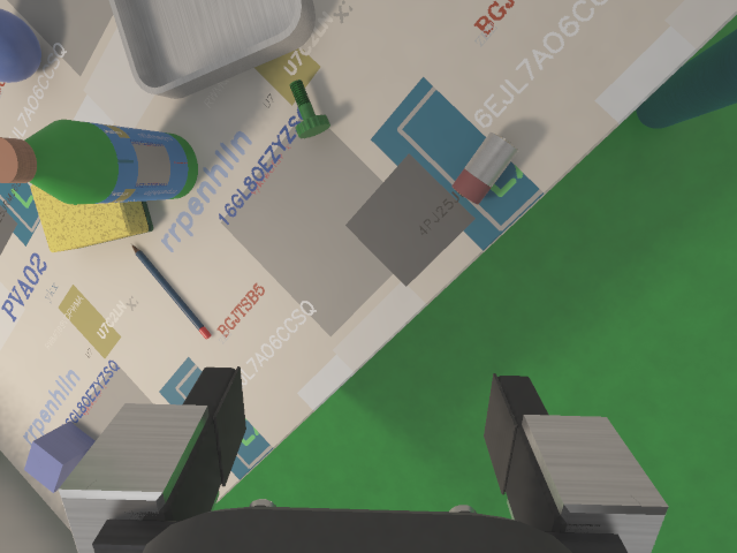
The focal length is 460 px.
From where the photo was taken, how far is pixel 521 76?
352mm

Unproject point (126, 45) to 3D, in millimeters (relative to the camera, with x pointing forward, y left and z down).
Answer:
(416, 218, -208)

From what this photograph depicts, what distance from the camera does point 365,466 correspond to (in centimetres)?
135.7

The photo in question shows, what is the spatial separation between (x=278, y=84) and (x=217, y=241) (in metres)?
0.16

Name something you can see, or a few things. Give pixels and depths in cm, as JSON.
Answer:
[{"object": "sponge", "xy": [89, 221], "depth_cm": 46.1}, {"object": "bolt", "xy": [308, 113], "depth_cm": 38.7}, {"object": "pen", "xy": [172, 293], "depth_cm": 48.2}, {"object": "battery", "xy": [485, 167], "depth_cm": 34.8}, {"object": "bottle", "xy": [100, 163], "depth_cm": 34.5}, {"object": "block", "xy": [57, 455], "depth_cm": 53.1}]

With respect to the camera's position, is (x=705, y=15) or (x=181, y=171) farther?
(x=181, y=171)

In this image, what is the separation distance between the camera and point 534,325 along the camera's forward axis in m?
1.13

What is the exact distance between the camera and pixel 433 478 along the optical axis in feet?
4.26

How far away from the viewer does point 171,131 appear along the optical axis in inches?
17.79

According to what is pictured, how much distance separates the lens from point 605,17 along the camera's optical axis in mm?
329

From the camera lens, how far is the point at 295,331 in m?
0.46

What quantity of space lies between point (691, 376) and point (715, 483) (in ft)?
0.89

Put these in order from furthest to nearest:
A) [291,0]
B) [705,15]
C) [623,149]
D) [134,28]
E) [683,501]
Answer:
1. [683,501]
2. [623,149]
3. [134,28]
4. [291,0]
5. [705,15]

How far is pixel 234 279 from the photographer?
1.522ft

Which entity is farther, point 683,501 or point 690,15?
point 683,501

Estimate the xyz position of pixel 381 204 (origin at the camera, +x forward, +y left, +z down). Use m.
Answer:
(0.404, -0.012, -0.063)

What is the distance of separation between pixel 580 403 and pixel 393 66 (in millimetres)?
1032

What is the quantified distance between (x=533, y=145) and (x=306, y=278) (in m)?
0.23
